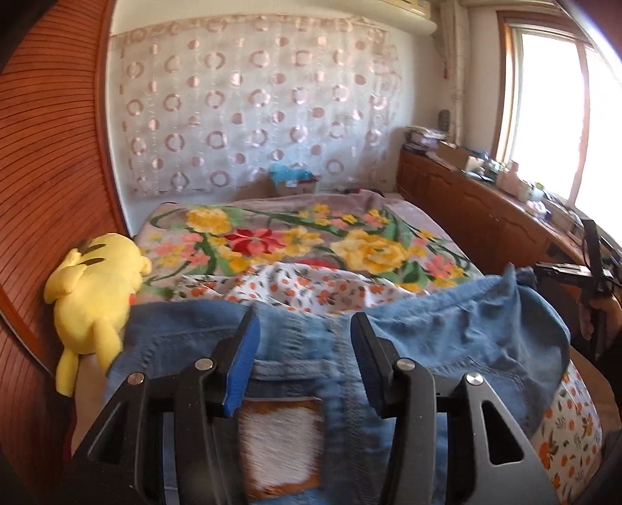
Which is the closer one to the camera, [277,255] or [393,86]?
[277,255]

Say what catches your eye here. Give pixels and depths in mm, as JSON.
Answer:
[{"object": "blue jeans", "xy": [447, 342], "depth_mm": 233}]

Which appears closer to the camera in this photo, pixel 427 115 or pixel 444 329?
pixel 444 329

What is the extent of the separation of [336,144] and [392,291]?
1.501 m

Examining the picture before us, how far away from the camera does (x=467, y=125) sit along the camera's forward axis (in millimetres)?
1440

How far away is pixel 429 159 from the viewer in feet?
5.269

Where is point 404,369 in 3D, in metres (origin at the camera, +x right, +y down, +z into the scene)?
(0.033, 0.036, 0.070)

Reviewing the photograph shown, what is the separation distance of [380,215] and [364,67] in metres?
1.291

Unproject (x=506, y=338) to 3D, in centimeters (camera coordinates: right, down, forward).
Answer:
(26.3, 10.0, 22.1)

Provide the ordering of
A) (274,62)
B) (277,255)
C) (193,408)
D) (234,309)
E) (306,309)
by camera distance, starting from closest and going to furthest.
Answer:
(193,408) → (234,309) → (306,309) → (277,255) → (274,62)

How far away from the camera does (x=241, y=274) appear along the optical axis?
71.9cm

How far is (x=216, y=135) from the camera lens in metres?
1.473

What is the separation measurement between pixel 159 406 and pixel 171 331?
149 mm

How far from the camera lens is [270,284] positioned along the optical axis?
639 millimetres

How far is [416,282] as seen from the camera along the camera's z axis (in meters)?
0.763

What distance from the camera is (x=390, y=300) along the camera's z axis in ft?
2.034

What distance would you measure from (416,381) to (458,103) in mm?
2216

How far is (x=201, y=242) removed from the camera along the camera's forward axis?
0.828m
